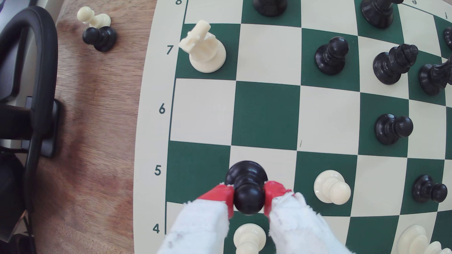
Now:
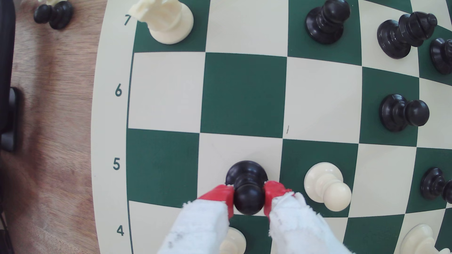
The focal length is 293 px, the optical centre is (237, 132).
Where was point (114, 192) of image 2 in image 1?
[153, 194]
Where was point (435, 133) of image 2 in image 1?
[422, 146]
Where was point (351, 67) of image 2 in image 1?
[351, 93]
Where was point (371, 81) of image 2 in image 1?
[367, 104]
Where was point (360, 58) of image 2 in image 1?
[358, 85]
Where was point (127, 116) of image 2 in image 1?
[169, 130]
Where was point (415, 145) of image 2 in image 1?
[406, 156]
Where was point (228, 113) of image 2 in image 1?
[253, 130]
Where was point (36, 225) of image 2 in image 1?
[69, 226]
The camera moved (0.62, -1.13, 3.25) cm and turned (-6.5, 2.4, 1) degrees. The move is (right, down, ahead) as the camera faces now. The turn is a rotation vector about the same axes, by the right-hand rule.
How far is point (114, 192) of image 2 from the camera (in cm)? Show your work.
In image 1: (153, 194)
Lens distortion: too large to triangulate
Depth ≈ 13.5 cm
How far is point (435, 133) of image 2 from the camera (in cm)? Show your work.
In image 1: (422, 146)
Lens distortion: too large to triangulate
Depth ≈ 12.3 cm
